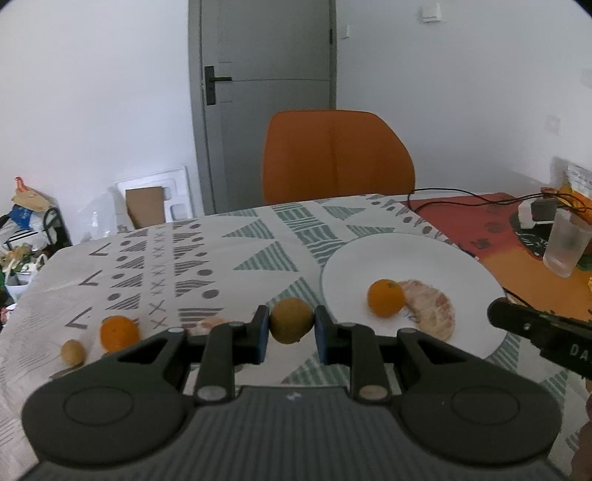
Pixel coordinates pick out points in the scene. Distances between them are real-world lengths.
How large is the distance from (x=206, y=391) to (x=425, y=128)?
1.19 meters

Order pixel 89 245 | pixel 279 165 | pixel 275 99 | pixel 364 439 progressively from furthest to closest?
pixel 275 99 → pixel 279 165 → pixel 89 245 → pixel 364 439

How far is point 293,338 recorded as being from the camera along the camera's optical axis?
133mm

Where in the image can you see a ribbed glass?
(566, 245)

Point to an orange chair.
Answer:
(335, 155)

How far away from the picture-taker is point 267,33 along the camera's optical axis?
1231mm

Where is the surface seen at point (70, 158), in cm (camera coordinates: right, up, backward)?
(-134.5, 53.3, -118.3)

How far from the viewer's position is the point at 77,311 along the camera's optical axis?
258mm

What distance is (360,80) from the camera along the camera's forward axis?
1268 millimetres

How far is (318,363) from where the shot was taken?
222 millimetres

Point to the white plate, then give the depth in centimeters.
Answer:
(437, 255), 31.2 centimeters

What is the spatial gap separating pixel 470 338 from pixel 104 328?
351mm

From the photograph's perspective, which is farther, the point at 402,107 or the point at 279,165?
the point at 402,107

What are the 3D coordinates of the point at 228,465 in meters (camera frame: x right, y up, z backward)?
(-0.012, -0.039, -0.037)

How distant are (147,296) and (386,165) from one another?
28.60 inches

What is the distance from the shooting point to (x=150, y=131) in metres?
1.32

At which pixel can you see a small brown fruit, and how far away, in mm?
(73, 351), 191 mm

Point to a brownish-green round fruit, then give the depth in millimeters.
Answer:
(291, 320), 132 millimeters

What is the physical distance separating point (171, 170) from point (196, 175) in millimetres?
163

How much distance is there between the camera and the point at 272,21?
119.7cm

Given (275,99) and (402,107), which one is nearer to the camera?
(402,107)

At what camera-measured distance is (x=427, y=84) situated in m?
0.87
